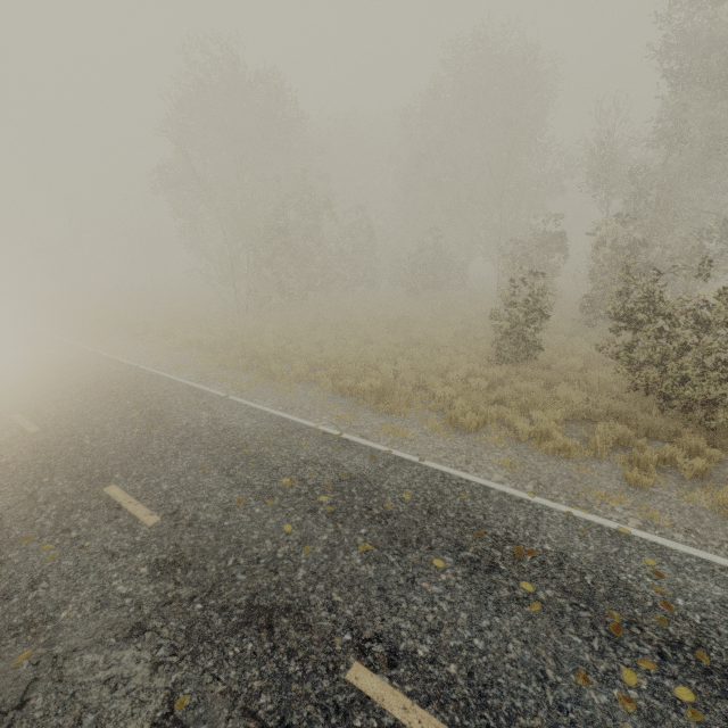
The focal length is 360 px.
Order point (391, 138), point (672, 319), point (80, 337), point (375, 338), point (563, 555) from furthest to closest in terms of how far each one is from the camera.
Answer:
point (391, 138), point (80, 337), point (375, 338), point (672, 319), point (563, 555)

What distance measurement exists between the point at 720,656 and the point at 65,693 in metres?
6.16

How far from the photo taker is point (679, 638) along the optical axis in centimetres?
367

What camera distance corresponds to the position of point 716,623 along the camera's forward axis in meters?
3.82

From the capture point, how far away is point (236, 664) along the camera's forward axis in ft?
11.5

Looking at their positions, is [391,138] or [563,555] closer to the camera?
[563,555]

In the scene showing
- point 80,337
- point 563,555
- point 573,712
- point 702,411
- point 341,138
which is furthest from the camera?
point 341,138

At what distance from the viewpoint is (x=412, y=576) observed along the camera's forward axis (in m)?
4.38

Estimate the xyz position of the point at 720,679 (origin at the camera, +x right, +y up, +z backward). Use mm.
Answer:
(3251, -2878, -3318)

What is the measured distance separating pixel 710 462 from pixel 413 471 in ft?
18.2

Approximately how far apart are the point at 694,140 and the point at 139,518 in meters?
21.2

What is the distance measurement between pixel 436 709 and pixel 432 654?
44cm

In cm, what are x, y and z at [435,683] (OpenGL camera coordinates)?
(65, -290, -331)

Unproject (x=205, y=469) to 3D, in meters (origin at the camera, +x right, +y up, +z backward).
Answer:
(-2.84, -1.88, -6.52)

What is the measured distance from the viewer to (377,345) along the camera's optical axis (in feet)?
48.4

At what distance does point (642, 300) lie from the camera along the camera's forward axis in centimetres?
748

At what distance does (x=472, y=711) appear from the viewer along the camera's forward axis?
3107 millimetres

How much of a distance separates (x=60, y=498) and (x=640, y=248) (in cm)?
1790

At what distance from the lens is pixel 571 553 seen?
4.71 m

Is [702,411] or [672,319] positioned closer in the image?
[672,319]

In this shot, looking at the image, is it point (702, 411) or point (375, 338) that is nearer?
point (702, 411)

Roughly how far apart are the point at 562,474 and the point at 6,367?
16626mm

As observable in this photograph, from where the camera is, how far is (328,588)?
4.23 meters
